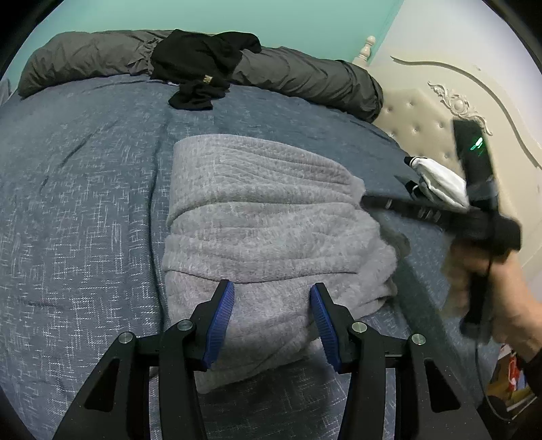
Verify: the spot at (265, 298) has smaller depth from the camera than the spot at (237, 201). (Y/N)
Y
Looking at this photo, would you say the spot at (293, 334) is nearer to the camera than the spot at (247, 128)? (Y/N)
Y
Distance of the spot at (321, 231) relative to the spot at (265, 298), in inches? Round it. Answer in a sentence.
The estimated distance from the spot at (321, 231) to the spot at (265, 298) is 3 inches.
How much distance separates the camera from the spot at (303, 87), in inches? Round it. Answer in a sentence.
The spot at (303, 87) lies at roughly 28 inches from the camera.
